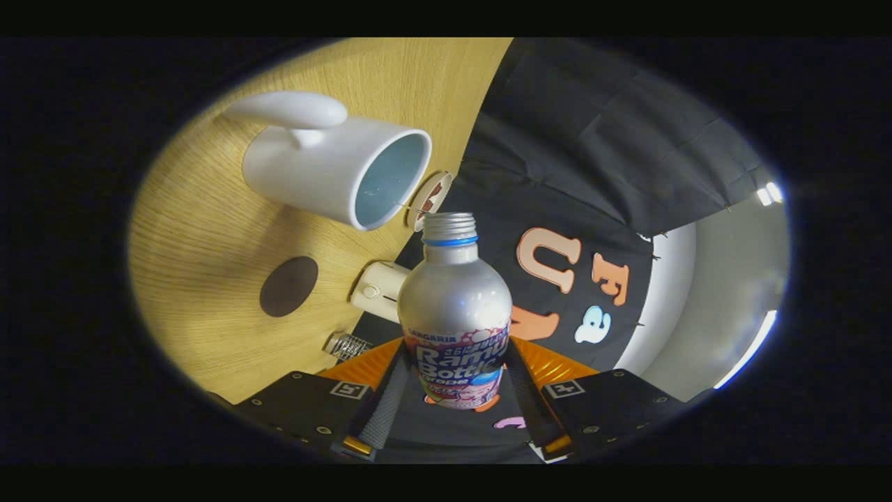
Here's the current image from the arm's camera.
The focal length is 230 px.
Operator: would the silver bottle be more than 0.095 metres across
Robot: no
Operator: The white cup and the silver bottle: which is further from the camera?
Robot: the silver bottle
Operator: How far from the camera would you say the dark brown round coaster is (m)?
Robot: 0.205 metres
